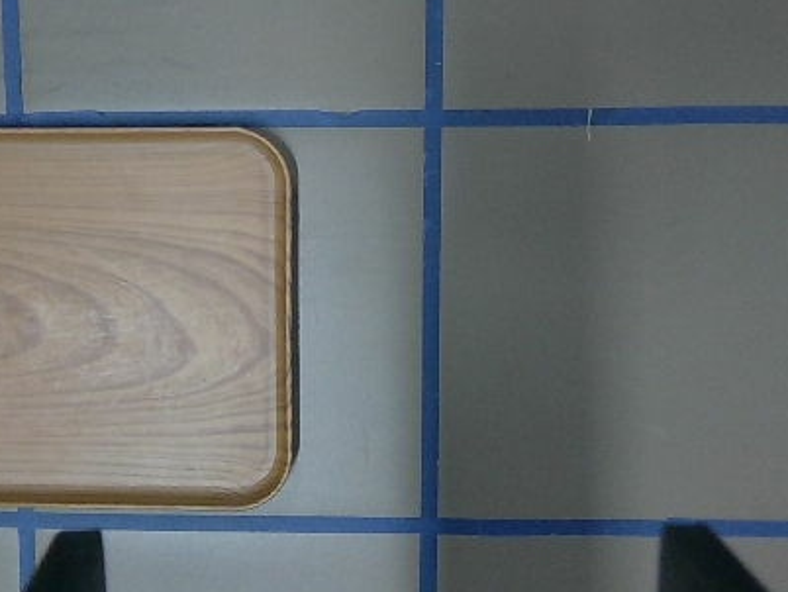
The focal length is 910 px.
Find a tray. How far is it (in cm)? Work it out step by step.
Location: (22, 316)
Edges: (30, 130), (30, 502)
Size in pixels = 502 - 130 = 372 px
Physical size ≈ 22.3 cm
Distance = focal length · physical size / size in pixels = 910 · 22.3 / 372 = 54.6 cm
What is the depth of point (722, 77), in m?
0.51
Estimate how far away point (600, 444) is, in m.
0.53
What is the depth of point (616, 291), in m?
0.52
